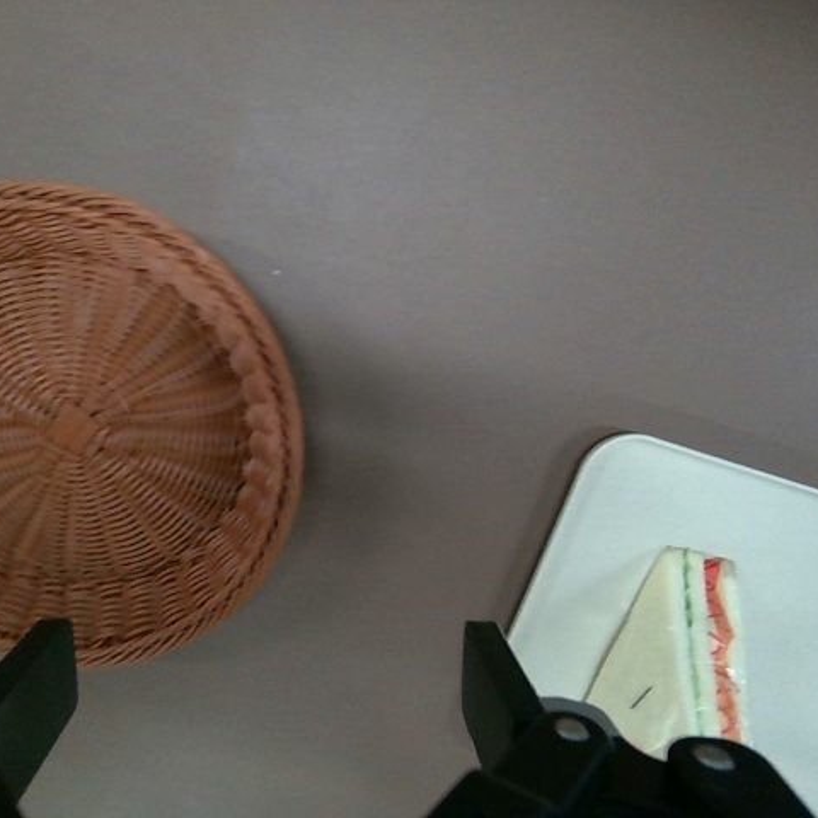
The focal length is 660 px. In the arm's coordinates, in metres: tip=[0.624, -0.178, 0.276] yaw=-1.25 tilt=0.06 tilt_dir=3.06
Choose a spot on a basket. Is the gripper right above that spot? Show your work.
Basket: pixel (46, 420)
Going straight down, the gripper lands at: (311, 407)
Error right in the image ≈ -0.168 m
Error up in the image ≈ -0.004 m
Image right, in the arm's axes = (cos(yaw), sin(yaw)) = (cos(-1.25), sin(-1.25)) = (0.315, -0.949)
Image up, in the arm's axes = (-sin(yaw), cos(yaw)) = (0.949, 0.315)
Move = error right × image right + error up × image up = -0.168 × (0.315, -0.949) + (-0.004) × (0.949, 0.315) = (-0.057, 0.158) m
New position = tip + move = (0.624, -0.178) + (-0.057, 0.158) = (0.567, -0.020) m
Length of the move = √((-0.057)² + 0.158²) = 0.168 m
Lined up (within 0.02 m)? 0.168 ≥ 0.02, so no
